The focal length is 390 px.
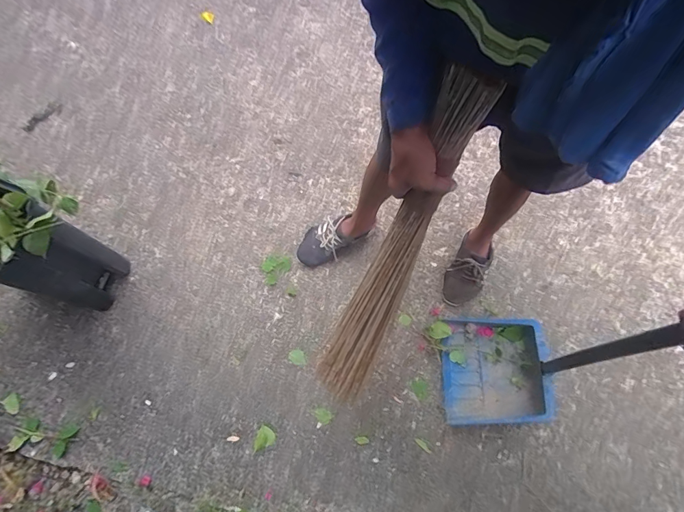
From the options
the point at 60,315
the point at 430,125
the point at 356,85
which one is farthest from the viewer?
the point at 356,85

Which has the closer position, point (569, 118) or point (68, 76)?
point (569, 118)

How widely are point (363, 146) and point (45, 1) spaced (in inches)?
66.22

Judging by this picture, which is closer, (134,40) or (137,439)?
(137,439)

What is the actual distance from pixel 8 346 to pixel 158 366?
1.446ft

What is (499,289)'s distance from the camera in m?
1.142

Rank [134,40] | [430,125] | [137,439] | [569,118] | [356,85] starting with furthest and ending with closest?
[134,40] → [356,85] → [137,439] → [430,125] → [569,118]

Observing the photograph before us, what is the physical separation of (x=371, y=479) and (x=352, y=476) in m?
0.048

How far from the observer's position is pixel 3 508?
3.333 feet

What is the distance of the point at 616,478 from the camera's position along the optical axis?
986 millimetres

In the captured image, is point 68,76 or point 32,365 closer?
point 32,365

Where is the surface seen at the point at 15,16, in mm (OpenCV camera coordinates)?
(-1458, -1072, 1740)

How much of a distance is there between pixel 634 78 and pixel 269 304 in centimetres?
103.0

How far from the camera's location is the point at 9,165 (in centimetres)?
130.9

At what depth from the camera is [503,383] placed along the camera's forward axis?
3.289 feet

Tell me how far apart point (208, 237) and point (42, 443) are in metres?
0.699

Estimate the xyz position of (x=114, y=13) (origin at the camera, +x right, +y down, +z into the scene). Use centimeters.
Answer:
(-99.6, -106.5, 171.0)

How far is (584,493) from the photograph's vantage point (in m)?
0.986

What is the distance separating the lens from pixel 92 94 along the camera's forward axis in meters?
1.513

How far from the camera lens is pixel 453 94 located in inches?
17.52

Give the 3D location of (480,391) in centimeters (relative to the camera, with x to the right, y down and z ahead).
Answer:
(36.0, 35.1, 101.1)

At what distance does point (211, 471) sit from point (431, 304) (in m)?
0.742

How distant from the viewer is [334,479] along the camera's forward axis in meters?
1.005
